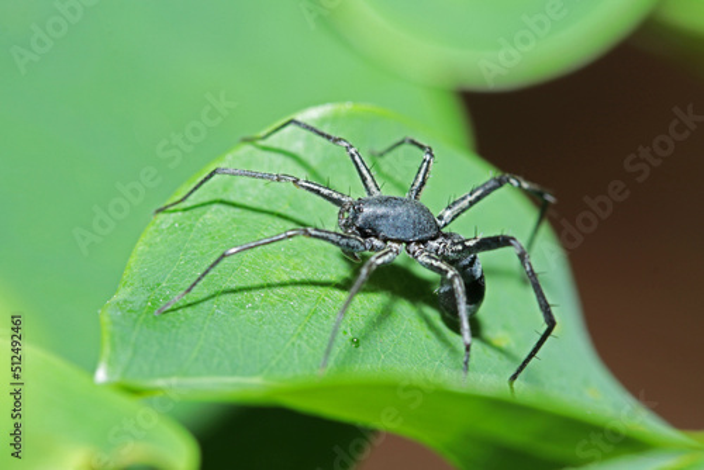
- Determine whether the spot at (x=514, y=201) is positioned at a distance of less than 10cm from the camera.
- Yes
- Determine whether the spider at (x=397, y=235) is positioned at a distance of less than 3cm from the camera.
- No
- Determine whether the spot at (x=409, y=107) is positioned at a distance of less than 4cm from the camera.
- No
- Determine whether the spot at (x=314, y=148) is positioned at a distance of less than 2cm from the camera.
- No
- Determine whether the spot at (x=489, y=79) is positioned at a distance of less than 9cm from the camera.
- Yes
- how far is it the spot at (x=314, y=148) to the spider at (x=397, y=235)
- Approximately 5mm.
